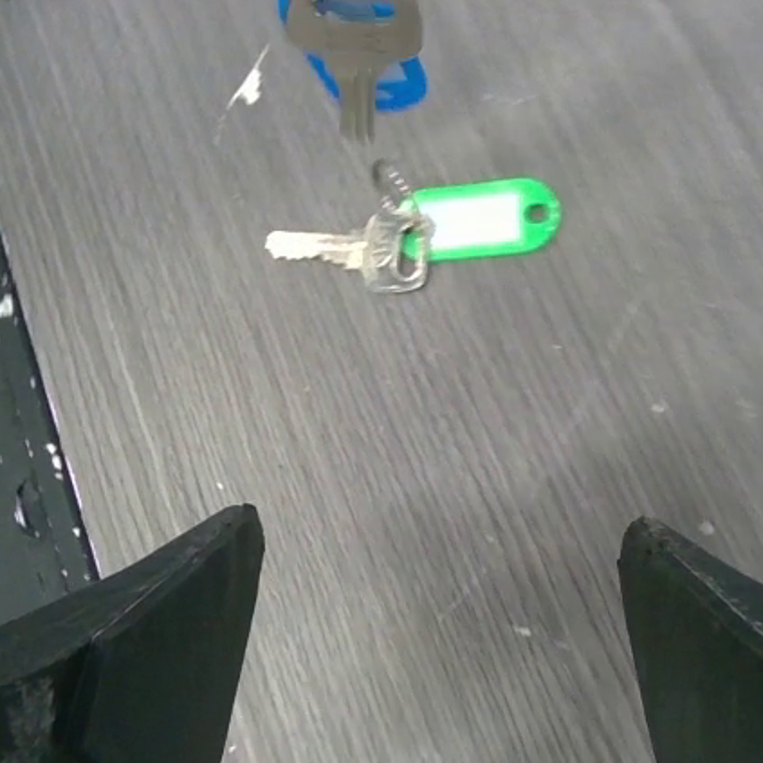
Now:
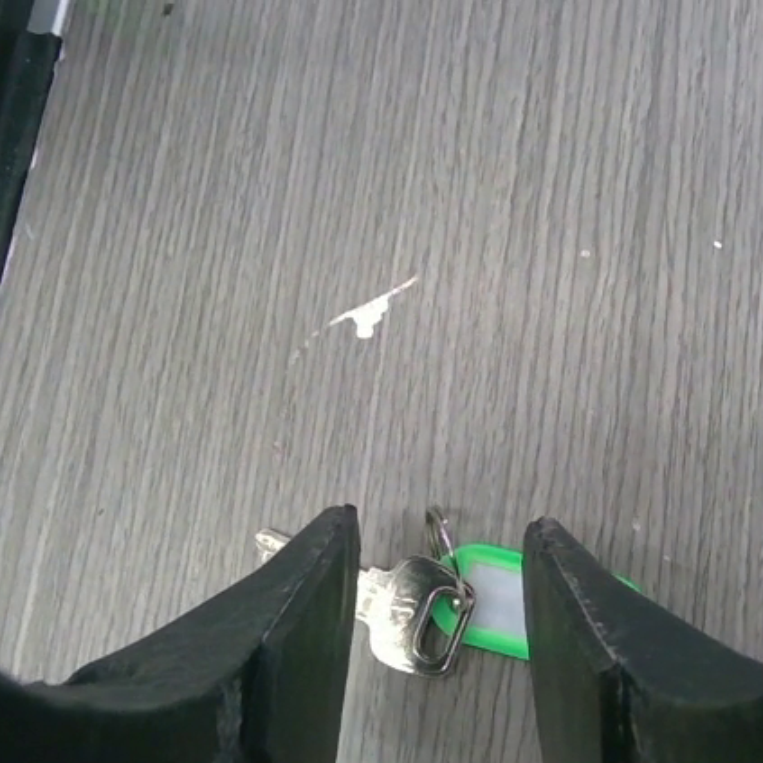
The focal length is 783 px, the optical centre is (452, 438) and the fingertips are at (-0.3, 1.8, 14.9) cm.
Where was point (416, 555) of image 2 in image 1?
[378, 209]
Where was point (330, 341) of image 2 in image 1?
[235, 116]
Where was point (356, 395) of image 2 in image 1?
[270, 136]
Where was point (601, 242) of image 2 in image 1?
out of view
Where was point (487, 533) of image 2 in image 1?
[424, 175]
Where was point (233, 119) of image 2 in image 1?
[93, 29]
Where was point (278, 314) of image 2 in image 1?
[192, 122]
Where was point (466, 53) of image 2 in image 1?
out of view
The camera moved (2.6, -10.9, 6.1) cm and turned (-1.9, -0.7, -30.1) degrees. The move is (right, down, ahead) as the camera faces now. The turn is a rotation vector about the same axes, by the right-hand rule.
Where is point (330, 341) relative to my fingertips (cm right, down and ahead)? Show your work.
In image 1: (235, 116)
Lens distortion: small
With the camera's turn undone = (235, 116) rotated by (1.9, 0.7, 30.1) degrees = (441, 23)
Parallax in y = 23 - 341 = -318 px
Pixels from centre = 23 - 438 = -415 px
Depth = (focal length * move down - pixels from centre * move ahead) / parallax = (783 * (-10.9) - (-415) * 6.1) / (-318) = (-8534.7 - (-2531.5)) / (-318) = -6003.2 / (-318) = 18.9 cm
Right of the camera = (x - centre x) * depth / focal length = (330 - 452) * 18.9 / 783 = -2.9 cm
Down from the camera = (y - centre y) * depth / focal length = (341 - 438) * 18.9 / 783 = -2.3 cm
From the fingertips = (right, down, depth) - fingertips = (-2.9, -2.3, 18.9) - (-0.3, 1.8, 14.9) = (-2.6, -4.1, 4.0) cm
Would closing now pinch that exact spot? no
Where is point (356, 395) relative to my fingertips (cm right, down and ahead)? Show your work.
In image 1: (270, 136)
Lens distortion: small
With the camera's turn undone = (270, 136) rotated by (1.9, 0.7, 30.1) degrees = (462, 58)
Parallax in y = 58 - 395 = -337 px
Pixels from centre = 58 - 438 = -380 px
Depth = (focal length * move down - pixels from centre * move ahead) / parallax = (783 * (-10.9) - (-380) * 6.1) / (-337) = (-8534.7 - (-2318)) / (-337) = -6216.7 / (-337) = 18.4 cm
Right of the camera = (x - centre x) * depth / focal length = (356 - 452) * 18.4 / 783 = -2.3 cm
Down from the camera = (y - centre y) * depth / focal length = (395 - 438) * 18.4 / 783 = -1.0 cm
From the fingertips = (right, down, depth) - fingertips = (-2.3, -1.0, 18.4) - (-0.3, 1.8, 14.9) = (-2.0, -2.8, 3.5) cm
Would closing now pinch that exact spot? no
